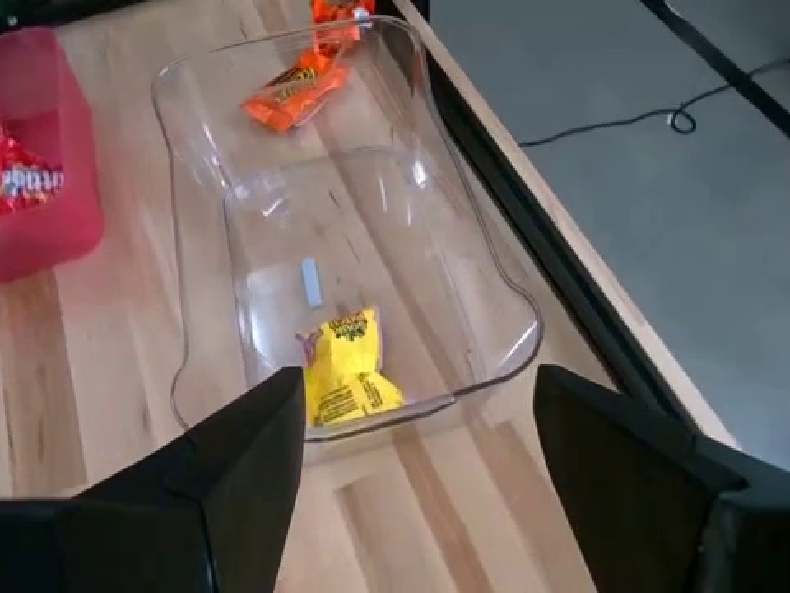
### Starting from the centre of the picture, which direction leads away from the shiny red candy packet @ x=10, y=180, right or left?
right

### To put the orange packet @ x=285, y=106 on the opposite side of the shiny red candy packet @ x=10, y=180 in the camera's view, should it be moved left or right?
left

### With y pointing up, when moving the mouse from the shiny red candy packet @ x=10, y=180 to the yellow candy packet @ x=351, y=394, is the vertical offset negative or positive?
negative

